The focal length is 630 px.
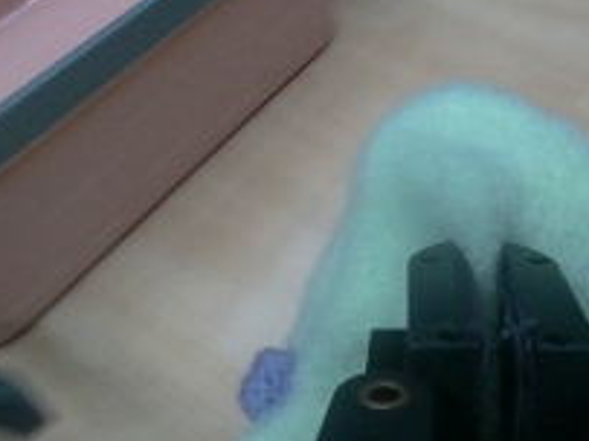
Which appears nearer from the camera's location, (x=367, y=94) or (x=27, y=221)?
(x=27, y=221)

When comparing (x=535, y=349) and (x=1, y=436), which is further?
(x=1, y=436)

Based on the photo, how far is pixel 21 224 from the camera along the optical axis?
244 mm

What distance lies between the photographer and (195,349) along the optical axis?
253 millimetres

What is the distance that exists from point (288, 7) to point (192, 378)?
172 millimetres

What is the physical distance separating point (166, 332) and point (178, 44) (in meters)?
0.111

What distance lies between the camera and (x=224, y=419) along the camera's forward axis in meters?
0.233

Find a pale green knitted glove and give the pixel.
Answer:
(497,195)

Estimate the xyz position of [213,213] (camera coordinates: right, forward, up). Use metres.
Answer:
(-0.034, 0.292, 0.003)

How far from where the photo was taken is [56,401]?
25.1cm

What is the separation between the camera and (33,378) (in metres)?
0.259

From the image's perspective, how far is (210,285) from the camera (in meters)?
0.269

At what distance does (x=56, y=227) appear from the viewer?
10.15 inches

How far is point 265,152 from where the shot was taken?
0.309 m

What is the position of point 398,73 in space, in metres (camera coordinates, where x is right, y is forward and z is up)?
(0.055, 0.326, 0.075)

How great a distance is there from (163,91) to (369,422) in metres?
0.222

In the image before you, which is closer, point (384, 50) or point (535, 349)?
point (535, 349)

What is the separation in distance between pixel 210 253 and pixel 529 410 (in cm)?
21.7
